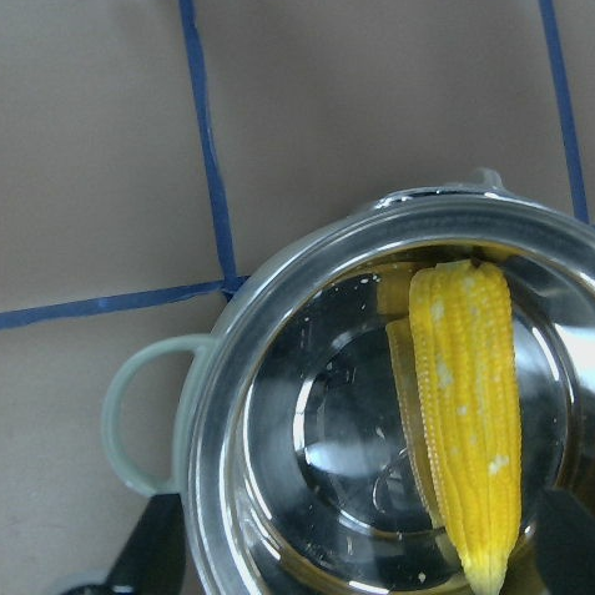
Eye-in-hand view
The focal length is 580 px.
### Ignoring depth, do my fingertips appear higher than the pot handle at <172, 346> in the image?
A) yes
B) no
B) no

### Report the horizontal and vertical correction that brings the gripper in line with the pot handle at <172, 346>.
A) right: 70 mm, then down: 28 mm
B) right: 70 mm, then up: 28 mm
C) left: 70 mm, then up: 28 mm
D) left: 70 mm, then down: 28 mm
C) left: 70 mm, then up: 28 mm

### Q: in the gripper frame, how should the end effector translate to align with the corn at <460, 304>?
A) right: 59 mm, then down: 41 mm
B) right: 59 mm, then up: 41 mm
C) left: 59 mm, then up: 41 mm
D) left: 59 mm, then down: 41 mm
B) right: 59 mm, then up: 41 mm

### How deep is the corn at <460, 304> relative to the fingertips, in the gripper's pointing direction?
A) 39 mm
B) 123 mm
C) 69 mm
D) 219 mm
B) 123 mm

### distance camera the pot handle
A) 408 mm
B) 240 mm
B) 240 mm

